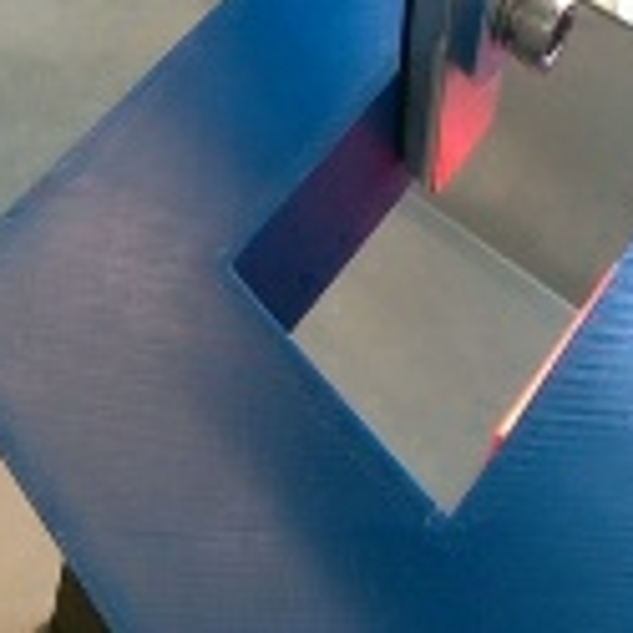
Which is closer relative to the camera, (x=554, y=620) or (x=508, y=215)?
(x=554, y=620)

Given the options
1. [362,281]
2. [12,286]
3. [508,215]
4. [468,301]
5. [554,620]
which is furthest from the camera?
[508,215]

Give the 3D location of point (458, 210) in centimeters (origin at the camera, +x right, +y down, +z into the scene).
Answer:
(10.6, -6.0, 58.7)

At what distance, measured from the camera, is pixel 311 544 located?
0.470 feet

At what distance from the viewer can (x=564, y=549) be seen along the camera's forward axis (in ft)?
0.460

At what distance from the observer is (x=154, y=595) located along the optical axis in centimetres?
14.2

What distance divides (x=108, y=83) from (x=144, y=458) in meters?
0.304

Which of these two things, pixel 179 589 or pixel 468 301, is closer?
pixel 179 589

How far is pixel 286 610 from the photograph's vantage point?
13.9cm

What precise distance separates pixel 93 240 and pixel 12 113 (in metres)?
0.228

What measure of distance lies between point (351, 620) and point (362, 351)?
0.875 ft

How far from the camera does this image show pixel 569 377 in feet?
0.500

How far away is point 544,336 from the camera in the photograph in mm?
499

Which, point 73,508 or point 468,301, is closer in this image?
point 73,508

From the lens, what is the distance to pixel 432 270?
0.509 m

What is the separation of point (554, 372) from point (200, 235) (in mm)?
75

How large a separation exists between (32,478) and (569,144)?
47.8 cm

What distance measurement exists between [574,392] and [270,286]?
0.070 metres

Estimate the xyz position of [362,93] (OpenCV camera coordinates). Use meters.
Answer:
(0.010, -0.038, 0.178)

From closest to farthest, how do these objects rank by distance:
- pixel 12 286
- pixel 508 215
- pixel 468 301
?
1. pixel 12 286
2. pixel 468 301
3. pixel 508 215

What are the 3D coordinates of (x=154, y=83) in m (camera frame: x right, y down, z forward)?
(-0.038, -0.041, 0.182)

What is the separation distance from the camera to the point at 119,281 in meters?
0.164

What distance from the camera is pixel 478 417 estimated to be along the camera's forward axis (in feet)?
1.309
